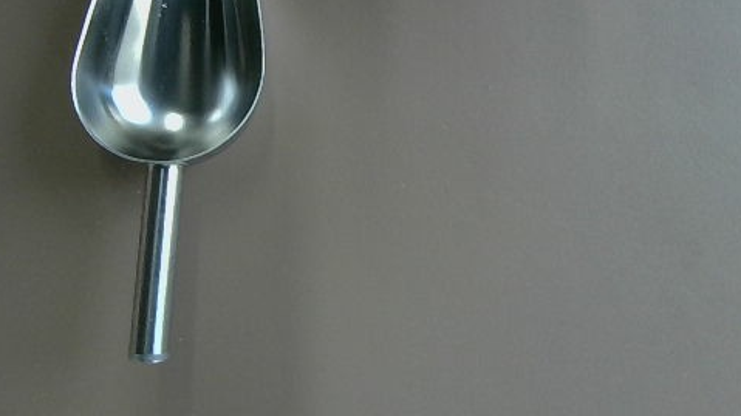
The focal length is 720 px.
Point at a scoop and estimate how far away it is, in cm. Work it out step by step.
Location: (172, 45)
Edges: (73, 101), (221, 147)
Apparent size = sqrt((221 - 73)^2 + (147 - 101)^2) = 155 px
Actual size: about 7.6 cm
Depth = focal length * actual size / apparent size = 720 * 7.6 / 155 = 35.3 cm
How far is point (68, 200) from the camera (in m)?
0.395
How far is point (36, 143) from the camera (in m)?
0.397
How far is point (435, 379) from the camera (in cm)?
38.6
